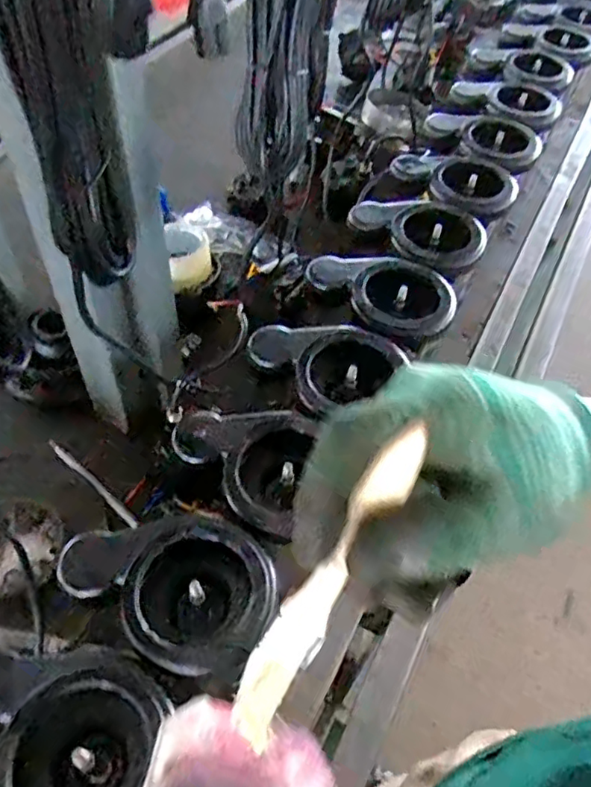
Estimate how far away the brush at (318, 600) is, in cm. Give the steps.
Edge pixels: (420, 421), (241, 736)
Actual size across the view: about 13.9 cm
Size in the image = sqrt((420 - 241)^2 + (736 - 421)^2) = 362 px
Focal length: about 590 px
Distance from the camera = focal length * actual size / size in the image = 590 * 13.9 / 362 = 22.7 cm
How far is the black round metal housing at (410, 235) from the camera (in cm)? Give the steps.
Edge pixels: (351, 209), (482, 254)
Actual size across the view: about 17.1 cm
Size in the image = sqrt((482 - 351)^2 + (254 - 209)^2) = 139 px
Distance from the camera = focal length * actual size / size in the image = 590 * 17.1 / 139 = 72.6 cm
